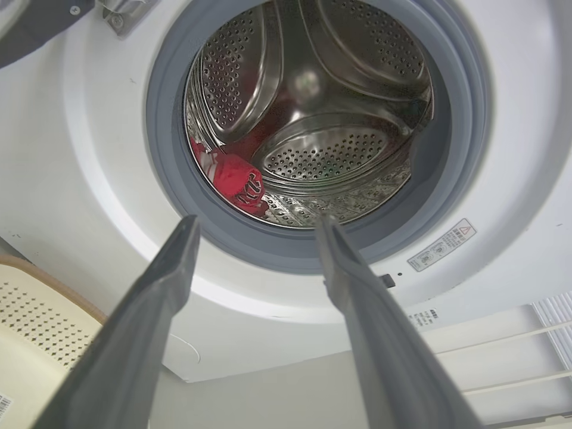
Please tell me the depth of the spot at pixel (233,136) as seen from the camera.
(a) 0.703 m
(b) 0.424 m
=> (a) 0.703 m
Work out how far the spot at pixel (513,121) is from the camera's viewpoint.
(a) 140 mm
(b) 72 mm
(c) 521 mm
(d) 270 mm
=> (d) 270 mm
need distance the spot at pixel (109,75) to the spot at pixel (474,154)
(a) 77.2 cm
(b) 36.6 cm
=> (b) 36.6 cm
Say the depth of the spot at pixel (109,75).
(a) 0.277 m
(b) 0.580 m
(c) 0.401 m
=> (a) 0.277 m
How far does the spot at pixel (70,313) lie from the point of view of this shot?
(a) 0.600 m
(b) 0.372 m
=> (b) 0.372 m
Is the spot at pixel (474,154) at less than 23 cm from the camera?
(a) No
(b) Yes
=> (a) No
